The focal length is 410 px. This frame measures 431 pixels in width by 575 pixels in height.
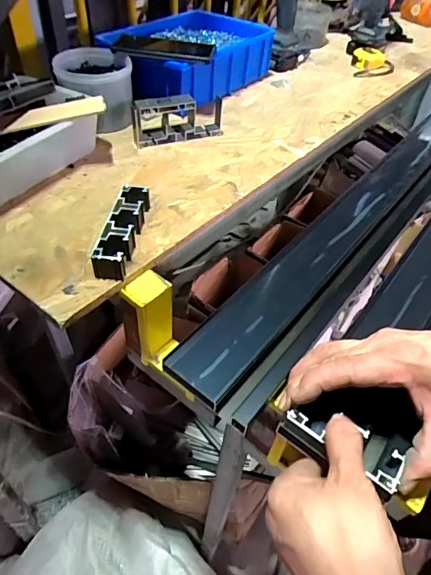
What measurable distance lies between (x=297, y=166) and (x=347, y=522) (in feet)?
1.743

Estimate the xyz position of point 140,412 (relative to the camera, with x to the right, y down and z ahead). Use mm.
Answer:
(-164, 273, 893)

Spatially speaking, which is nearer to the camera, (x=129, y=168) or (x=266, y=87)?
(x=129, y=168)

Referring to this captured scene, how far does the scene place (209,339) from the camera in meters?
0.384

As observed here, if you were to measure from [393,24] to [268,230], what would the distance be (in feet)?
2.202

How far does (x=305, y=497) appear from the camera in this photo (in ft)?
0.853

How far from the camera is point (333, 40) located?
1062mm

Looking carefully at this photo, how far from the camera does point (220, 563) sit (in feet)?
3.384

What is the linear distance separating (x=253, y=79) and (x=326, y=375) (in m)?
0.741

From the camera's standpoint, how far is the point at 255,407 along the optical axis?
13.28 inches

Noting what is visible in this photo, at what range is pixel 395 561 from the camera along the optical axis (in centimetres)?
22.5

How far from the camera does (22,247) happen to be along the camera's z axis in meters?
0.466

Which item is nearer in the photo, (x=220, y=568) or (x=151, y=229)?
(x=151, y=229)

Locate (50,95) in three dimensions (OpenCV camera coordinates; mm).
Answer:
(-242, -281, 596)

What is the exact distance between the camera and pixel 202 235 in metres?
0.529

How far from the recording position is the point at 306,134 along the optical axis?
69.4cm

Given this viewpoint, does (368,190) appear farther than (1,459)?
No

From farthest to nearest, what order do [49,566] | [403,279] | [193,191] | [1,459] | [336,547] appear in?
[1,459] → [49,566] → [193,191] → [403,279] → [336,547]

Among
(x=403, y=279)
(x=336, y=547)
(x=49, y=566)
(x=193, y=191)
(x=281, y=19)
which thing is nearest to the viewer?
(x=336, y=547)

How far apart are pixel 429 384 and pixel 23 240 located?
0.437 meters

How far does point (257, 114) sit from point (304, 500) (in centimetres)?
66.5

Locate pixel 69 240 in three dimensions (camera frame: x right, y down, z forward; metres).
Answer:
(-0.170, -0.055, 0.477)

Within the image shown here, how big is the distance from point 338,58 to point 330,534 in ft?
3.444
